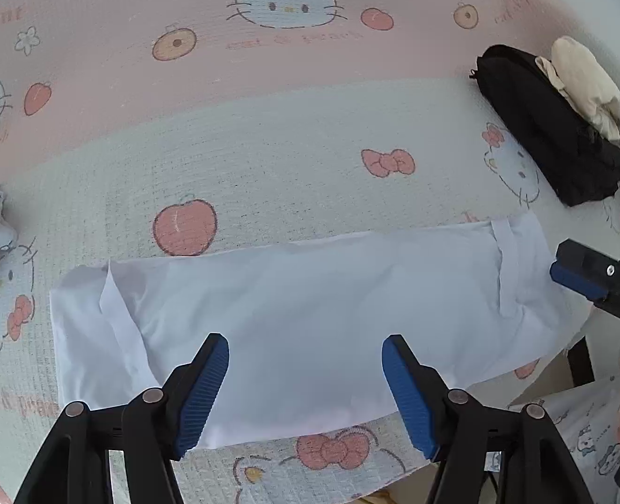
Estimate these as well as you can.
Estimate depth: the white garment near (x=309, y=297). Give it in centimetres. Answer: 17.0
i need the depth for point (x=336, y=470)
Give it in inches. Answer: 6.3
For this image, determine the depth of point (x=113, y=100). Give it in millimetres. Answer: 280
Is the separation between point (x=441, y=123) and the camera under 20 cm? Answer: no
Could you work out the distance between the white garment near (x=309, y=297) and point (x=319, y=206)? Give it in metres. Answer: 0.098
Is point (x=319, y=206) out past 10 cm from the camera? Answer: yes
